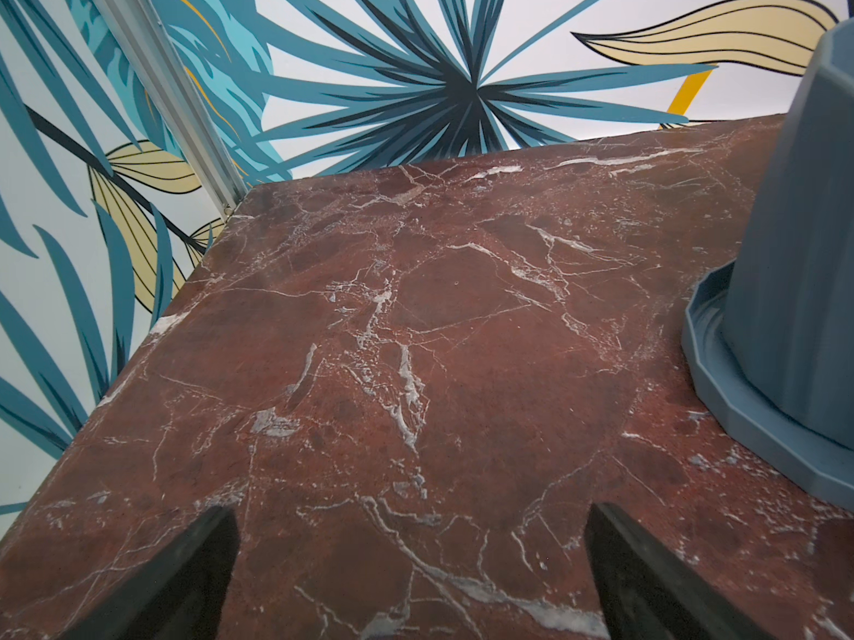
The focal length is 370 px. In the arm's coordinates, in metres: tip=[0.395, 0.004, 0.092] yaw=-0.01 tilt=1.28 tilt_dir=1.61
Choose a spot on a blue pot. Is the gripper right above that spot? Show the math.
Blue pot: pixel (839, 269)
Spot straight below the gripper: (439, 592)
Gap right in the picture ≈ 0.138 m
Gap up in the picture ≈ 0.059 m
Picture right, in the arm's axes = (cos(yaw), sin(yaw)) = (cos(-0.01), sin(-0.01)) = (1.000, -0.010)
Picture up, in the arm's axes = (-sin(yaw), cos(yaw)) = (0.010, 1.000)
Move = gap right * picture right + gap up * picture up = 0.138 * (1.000, -0.010) + 0.059 * (0.010, 1.000) = (0.139, 0.058) m
Goal = tip + move = (0.395, 0.004) + (0.139, 0.058) = (0.534, 0.062) m
Length of the move = sqrt(0.139^2 + 0.058^2) = 0.151 m
Lined up (within 0.02 m)? 0.151 >= 0.02, so no
